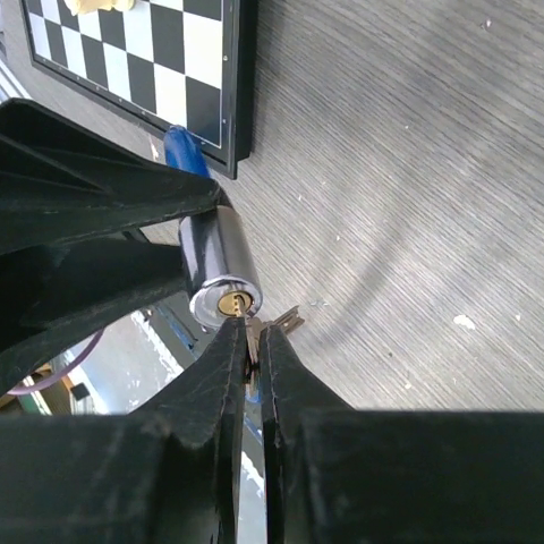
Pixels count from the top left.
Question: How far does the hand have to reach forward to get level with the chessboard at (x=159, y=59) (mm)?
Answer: 226 millimeters

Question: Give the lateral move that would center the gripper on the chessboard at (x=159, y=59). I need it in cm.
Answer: left: 6.5 centimeters

